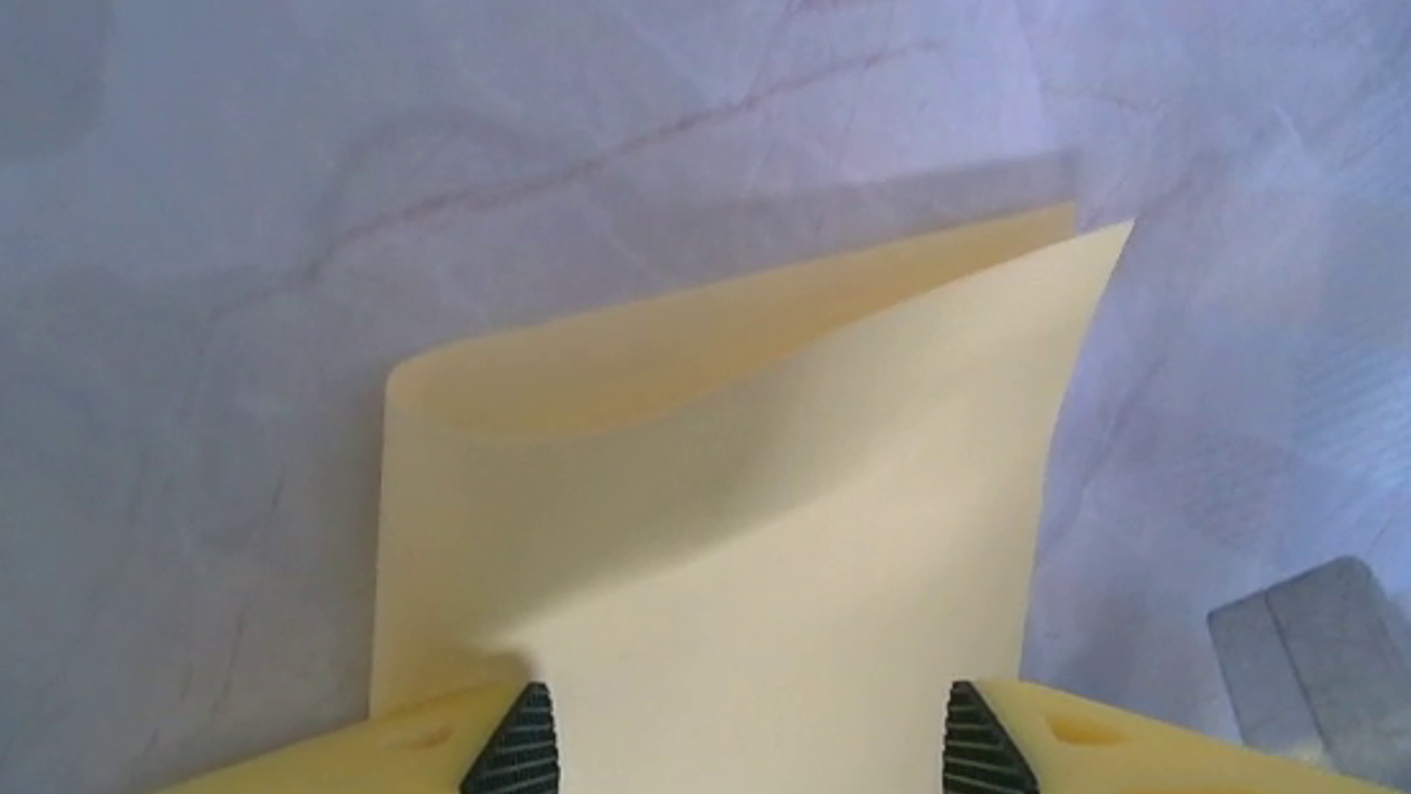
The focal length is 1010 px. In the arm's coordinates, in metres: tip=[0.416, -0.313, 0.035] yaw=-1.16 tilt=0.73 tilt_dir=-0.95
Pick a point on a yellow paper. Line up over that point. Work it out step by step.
Yellow paper: pixel (733, 505)
Where the gripper would land: (658, 663)
Gap right in the picture ≈ 0.010 m
Gap up in the picture ≈ 0.014 m
Picture right, in the arm's axes = (cos(yaw), sin(yaw)) = (cos(-1.16), sin(-1.16)) = (0.399, -0.917)
Picture up, in the arm's axes = (-sin(yaw), cos(yaw)) = (0.917, 0.399)
Move = gap right × picture right + gap up × picture up = 0.010 × (0.399, -0.917) + 0.014 × (0.917, 0.399) = (0.017, -0.004) m
Target = tip + move = (0.416, -0.313) + (0.017, -0.004) = (0.433, -0.317) m
Distance to move = √(0.017² + (-0.004)²) = 0.017 m
Lined up before the move (within 0.02 m)? 0.017 < 0.02, so yes
